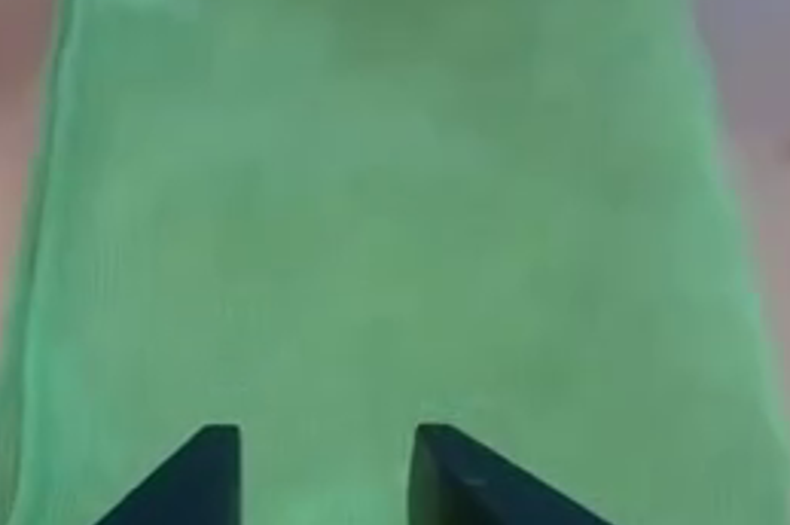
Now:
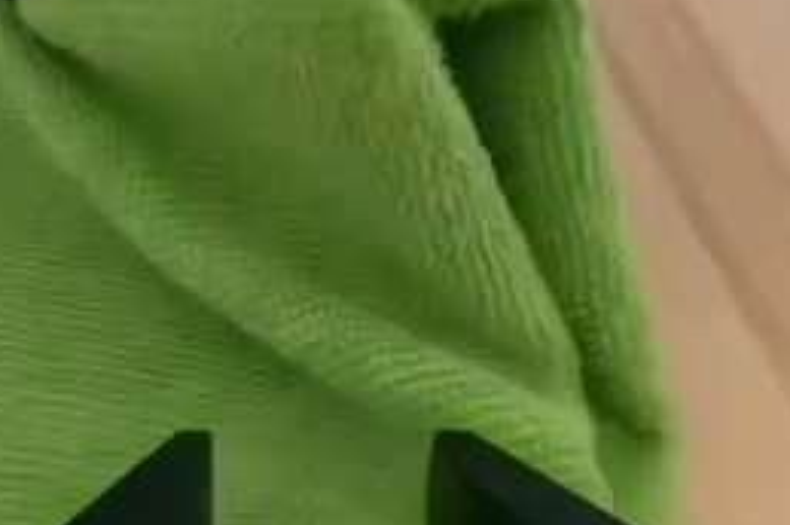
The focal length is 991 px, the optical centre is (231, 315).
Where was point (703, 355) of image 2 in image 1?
out of view
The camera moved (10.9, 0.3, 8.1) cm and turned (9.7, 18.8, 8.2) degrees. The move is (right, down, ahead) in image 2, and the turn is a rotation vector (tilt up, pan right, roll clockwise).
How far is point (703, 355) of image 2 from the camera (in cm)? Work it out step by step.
In image 1: out of view, so can't triangulate
Depth by eye: about 15.5 cm
